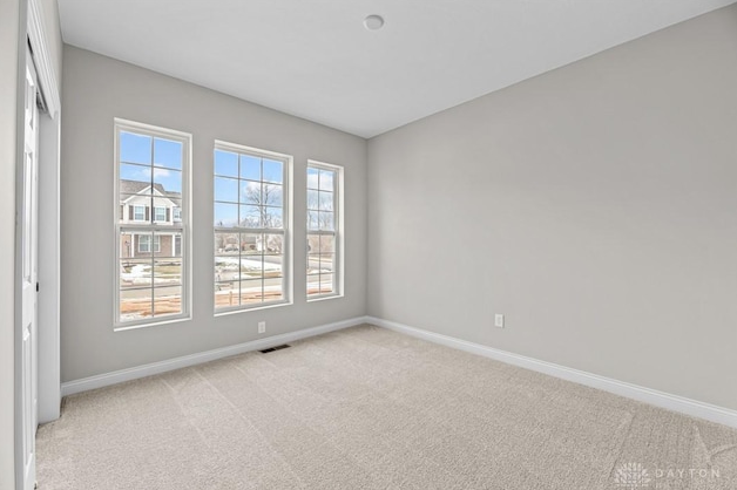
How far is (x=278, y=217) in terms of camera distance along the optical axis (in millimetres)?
4140

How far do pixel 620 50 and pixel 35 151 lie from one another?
411 cm

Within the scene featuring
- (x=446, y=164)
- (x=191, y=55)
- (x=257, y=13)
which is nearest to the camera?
(x=257, y=13)

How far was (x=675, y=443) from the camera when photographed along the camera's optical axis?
208 cm

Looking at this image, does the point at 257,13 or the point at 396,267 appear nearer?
the point at 257,13

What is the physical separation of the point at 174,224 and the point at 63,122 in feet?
3.64

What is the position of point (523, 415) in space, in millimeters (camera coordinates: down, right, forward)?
(1203, 1097, 2410)

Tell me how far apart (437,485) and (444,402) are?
0.89 metres

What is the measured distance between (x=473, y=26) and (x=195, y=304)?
341 centimetres

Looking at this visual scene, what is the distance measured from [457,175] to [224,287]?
2.85 meters

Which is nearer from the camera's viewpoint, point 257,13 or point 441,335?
point 257,13

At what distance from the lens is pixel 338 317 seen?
4677mm

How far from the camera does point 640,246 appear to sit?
2635 millimetres

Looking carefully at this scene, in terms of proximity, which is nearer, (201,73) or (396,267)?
(201,73)

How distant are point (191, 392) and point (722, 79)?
4.48 meters

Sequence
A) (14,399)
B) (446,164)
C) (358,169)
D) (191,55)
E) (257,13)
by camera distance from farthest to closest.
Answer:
(358,169), (446,164), (191,55), (257,13), (14,399)

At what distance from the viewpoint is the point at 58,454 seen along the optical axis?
6.44 feet

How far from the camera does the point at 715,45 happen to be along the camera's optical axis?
7.63 ft

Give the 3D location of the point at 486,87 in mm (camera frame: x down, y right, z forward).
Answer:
(-1587, 1186, 3425)

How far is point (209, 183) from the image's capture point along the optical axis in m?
3.46

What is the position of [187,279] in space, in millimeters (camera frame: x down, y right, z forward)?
(339, -1781, 3367)

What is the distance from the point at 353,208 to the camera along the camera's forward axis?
4.88 metres

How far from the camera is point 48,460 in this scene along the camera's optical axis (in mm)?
1909
